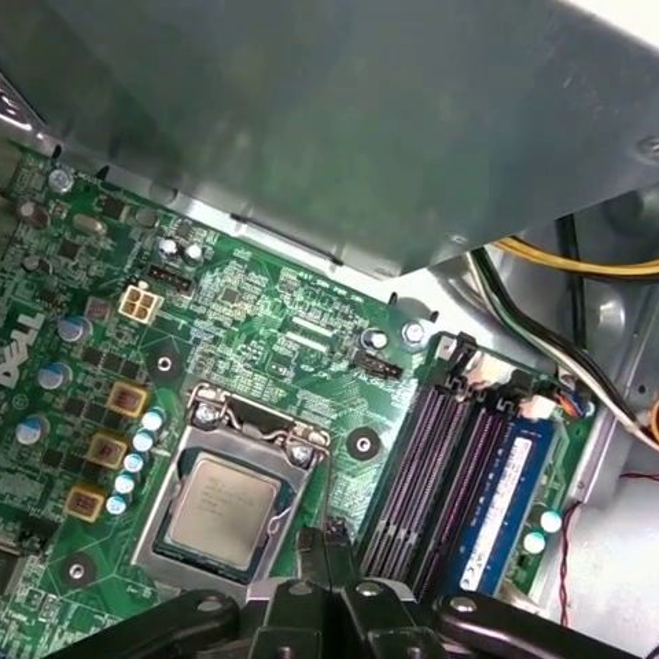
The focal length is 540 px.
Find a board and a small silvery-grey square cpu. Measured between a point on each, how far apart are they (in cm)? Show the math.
Board: pixel (253, 323), depth ~ 19.1 cm
Small silvery-grey square cpu: pixel (223, 515), depth ~ 18.3 cm
Difference in the image plane ~ 6.6 cm
Depth difference = 19.1 - 18.3 = 0.8 cm
Total distance = sqrt(difference in the image plane**2 + depth difference**2) = sqrt(6.6**2 + 0.8**2) = 6.6 cm
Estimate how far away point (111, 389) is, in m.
0.178
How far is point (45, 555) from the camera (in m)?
0.180
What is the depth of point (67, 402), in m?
0.182
